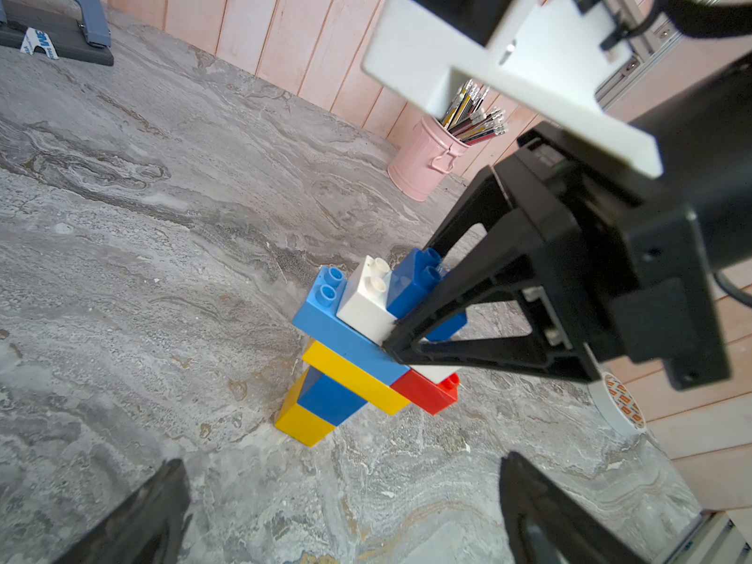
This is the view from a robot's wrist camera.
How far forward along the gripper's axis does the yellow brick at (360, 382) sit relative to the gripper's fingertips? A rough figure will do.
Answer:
About 6cm along the axis.
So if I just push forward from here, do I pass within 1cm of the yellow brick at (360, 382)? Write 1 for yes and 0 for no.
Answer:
0
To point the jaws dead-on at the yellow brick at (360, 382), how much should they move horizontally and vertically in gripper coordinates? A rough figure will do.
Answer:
Move the gripper 1cm right and 3cm down.
